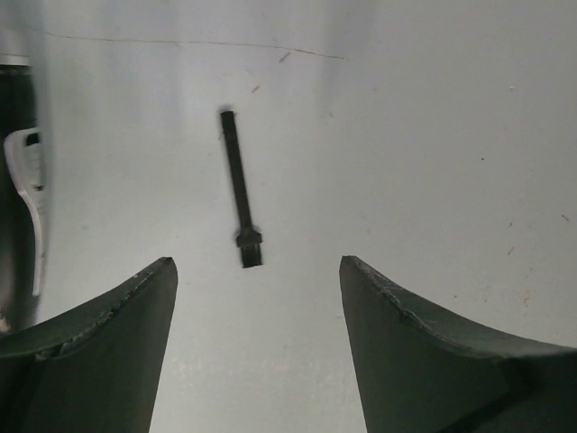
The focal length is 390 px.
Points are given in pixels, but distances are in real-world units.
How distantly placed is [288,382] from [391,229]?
0.367 ft

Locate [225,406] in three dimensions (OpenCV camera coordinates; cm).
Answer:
(-3.9, 11.6, 23.4)

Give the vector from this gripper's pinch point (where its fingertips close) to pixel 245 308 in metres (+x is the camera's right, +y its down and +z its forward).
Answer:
(-0.012, 0.032, 0.066)

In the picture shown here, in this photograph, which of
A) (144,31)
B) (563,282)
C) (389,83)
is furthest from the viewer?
(563,282)

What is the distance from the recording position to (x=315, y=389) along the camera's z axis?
244 millimetres

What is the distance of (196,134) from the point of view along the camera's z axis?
18.0 centimetres

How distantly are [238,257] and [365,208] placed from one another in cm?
7.3

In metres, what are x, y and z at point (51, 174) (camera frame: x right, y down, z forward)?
(-0.109, -0.019, 0.171)

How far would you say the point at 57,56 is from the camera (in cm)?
15.7

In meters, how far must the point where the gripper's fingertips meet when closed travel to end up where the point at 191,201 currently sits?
0.060

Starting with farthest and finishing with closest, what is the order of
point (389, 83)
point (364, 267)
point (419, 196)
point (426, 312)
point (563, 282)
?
point (563, 282)
point (419, 196)
point (389, 83)
point (364, 267)
point (426, 312)

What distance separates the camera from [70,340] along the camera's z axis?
0.069 meters

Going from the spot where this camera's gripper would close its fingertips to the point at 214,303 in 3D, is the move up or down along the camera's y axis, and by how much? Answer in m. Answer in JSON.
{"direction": "down", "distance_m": 0.028}

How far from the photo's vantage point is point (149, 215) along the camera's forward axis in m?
0.187

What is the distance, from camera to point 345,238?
215mm

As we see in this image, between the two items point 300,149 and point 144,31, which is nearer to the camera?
point 144,31

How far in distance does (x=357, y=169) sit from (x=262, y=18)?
8.5 cm

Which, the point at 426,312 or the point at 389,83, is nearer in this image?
the point at 426,312

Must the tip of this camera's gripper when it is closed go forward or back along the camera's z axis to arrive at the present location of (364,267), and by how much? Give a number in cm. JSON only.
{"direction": "back", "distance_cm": 2.2}

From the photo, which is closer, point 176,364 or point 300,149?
point 300,149

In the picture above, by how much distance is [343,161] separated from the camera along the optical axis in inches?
7.90

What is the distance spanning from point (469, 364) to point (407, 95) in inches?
6.45

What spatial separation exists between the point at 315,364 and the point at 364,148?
0.435 ft

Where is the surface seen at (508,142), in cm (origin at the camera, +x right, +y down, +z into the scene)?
(11.9, -4.0, 21.8)

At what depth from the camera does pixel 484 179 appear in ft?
0.728

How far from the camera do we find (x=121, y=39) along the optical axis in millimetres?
160

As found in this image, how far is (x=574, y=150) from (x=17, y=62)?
27.7cm
